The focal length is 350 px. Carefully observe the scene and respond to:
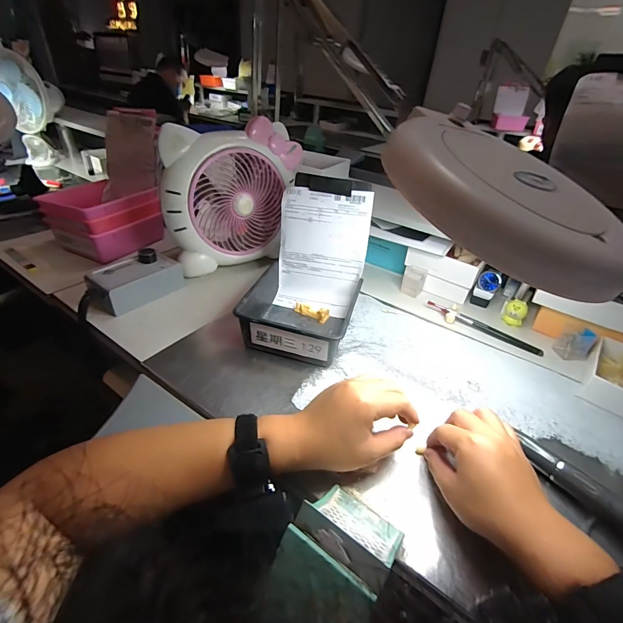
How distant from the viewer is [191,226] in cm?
61.2

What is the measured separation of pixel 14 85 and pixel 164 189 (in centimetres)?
100.3

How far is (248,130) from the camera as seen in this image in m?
0.61

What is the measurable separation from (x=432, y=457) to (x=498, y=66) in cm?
209.8

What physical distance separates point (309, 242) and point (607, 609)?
1.693 ft

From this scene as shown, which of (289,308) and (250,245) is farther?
(250,245)

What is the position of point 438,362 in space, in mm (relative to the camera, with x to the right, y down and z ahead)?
(191, 77, 521)

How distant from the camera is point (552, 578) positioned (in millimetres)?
251

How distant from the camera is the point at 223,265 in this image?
699mm

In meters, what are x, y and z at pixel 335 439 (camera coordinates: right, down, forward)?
(0.022, 0.122, 0.331)

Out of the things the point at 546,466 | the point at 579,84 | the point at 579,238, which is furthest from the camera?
the point at 579,84

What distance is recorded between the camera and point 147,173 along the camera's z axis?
778 millimetres

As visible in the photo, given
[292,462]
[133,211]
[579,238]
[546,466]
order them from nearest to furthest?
1. [579,238]
2. [292,462]
3. [546,466]
4. [133,211]

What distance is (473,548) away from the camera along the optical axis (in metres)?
0.30

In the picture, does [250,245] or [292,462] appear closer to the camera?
[292,462]

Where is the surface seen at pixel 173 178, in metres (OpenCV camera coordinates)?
(-0.230, -0.222, 0.580)

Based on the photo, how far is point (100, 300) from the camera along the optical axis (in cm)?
54.8

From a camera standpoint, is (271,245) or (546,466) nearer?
(546,466)

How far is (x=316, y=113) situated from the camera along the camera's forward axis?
2.58 meters

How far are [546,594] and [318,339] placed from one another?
1.034ft

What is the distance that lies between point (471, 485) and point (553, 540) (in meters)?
0.06

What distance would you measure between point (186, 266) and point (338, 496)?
1.564ft

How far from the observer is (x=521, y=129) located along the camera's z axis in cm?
178.6
